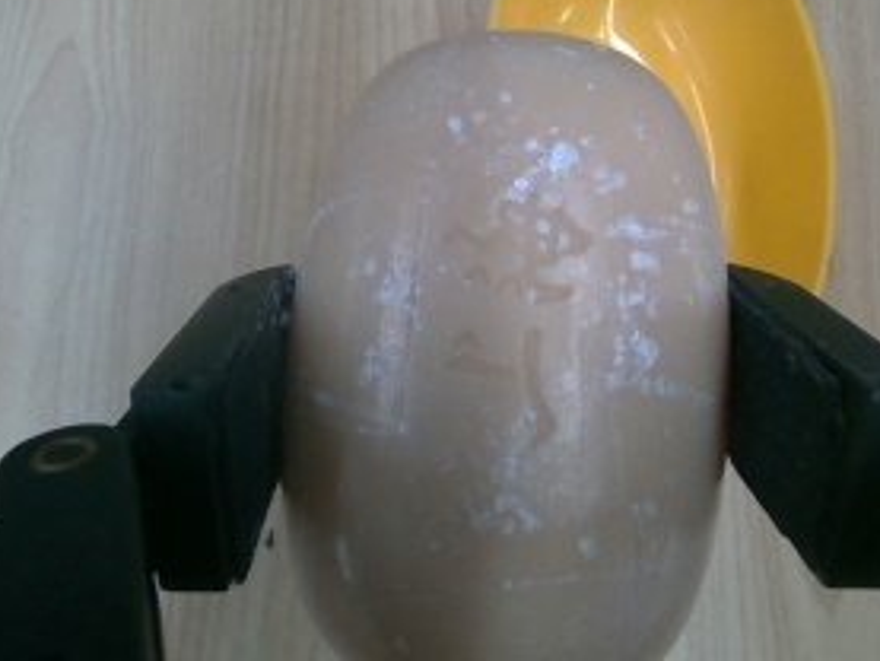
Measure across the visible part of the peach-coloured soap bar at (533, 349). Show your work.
Real span ≈ 5.2 cm
Edge pixels: (295, 341), (727, 356)
Apparent span = √((727 - 295)² + (356 - 341)²) = 432 px
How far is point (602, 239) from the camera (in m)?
0.07
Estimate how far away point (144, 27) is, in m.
0.20
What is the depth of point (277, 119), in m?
0.20
